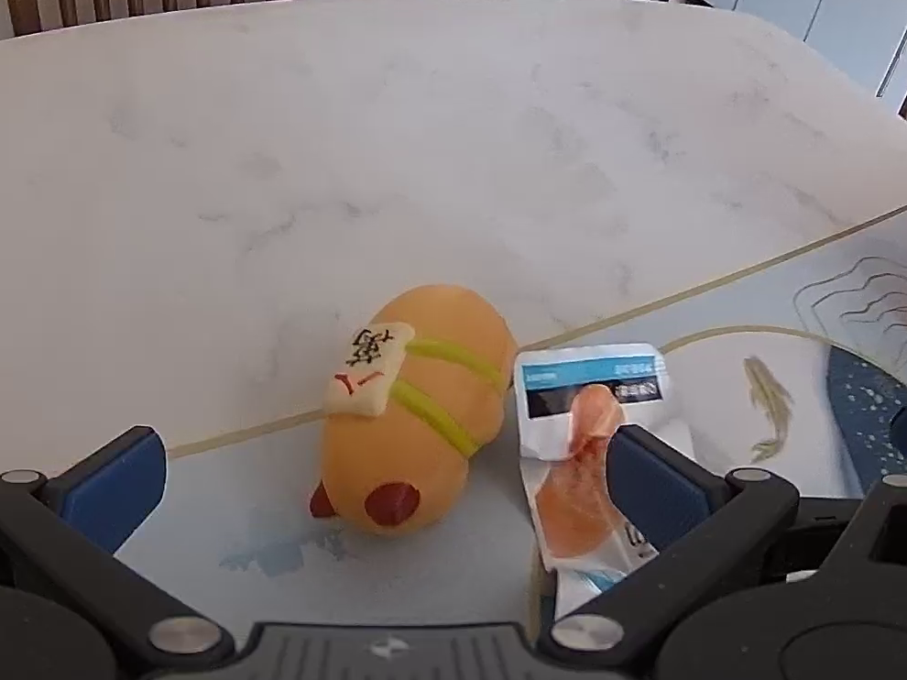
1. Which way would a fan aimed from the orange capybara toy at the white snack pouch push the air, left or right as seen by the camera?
Right
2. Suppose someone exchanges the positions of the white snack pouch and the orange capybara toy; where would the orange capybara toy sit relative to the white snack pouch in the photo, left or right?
Right
